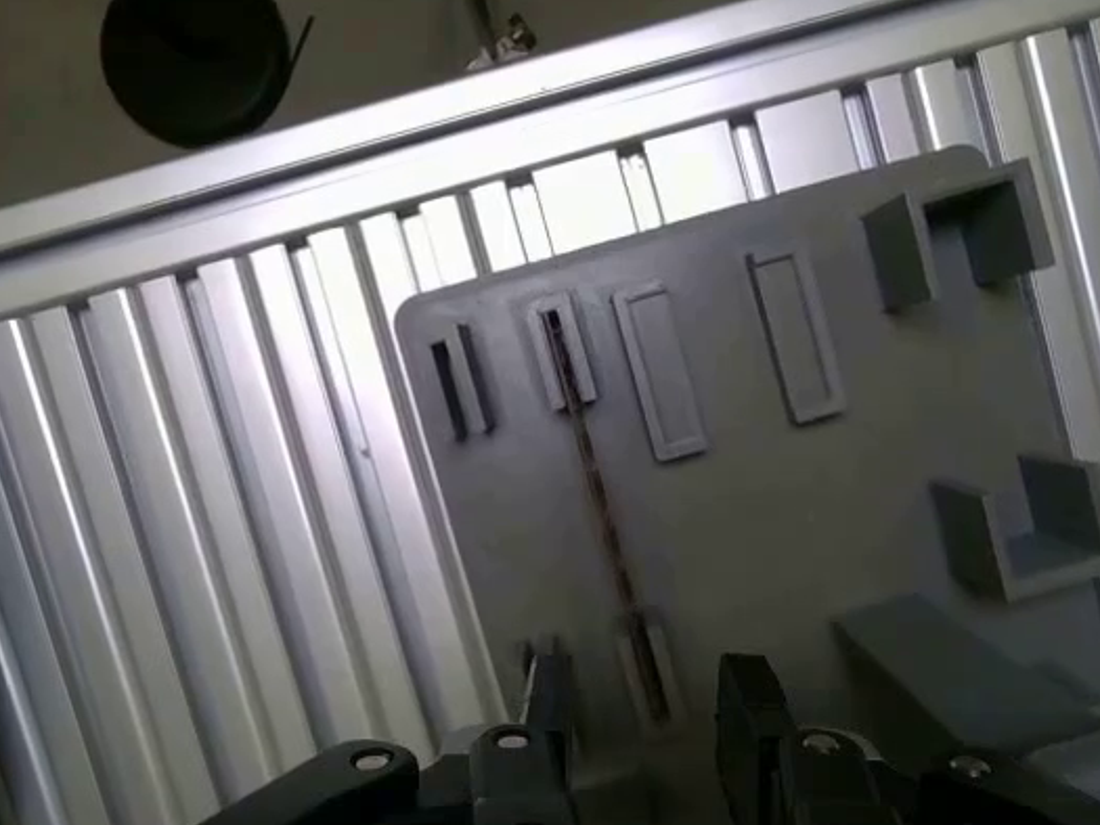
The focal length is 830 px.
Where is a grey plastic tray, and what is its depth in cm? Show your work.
Position in the image: (814, 373)
Edges: (475, 600), (1062, 436)
Apparent span = sqrt((1062 - 475)**2 + (600 - 436)**2) = 609 px
Actual span ~ 20.8 cm
Depth = focal length * actual span / apparent span = 830 * 20.8 / 609 = 28.3 cm
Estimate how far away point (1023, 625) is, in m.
0.284
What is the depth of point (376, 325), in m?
0.285
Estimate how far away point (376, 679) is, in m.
0.291
